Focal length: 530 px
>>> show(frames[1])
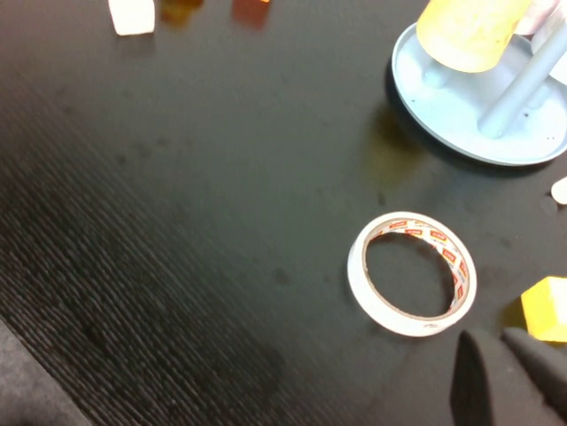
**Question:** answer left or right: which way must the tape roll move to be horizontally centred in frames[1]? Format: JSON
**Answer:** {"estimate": "left"}

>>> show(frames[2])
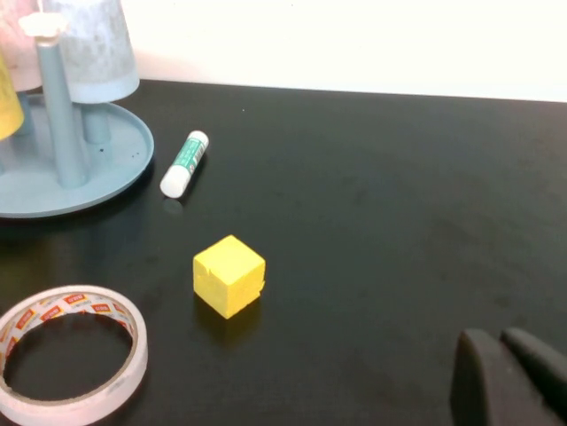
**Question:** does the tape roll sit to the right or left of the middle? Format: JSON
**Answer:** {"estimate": "left"}

